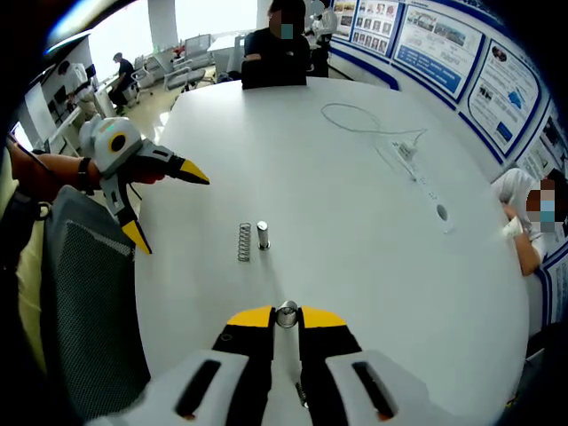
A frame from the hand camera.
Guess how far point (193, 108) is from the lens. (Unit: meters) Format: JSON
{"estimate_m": 0.431}
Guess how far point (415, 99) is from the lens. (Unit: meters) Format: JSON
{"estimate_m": 0.696}
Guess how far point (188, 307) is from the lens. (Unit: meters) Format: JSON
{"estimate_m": 0.199}
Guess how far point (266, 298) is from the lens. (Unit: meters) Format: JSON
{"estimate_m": 0.216}
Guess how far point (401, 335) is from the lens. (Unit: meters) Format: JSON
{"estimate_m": 0.194}
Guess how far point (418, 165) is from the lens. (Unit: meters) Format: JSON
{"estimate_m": 0.375}
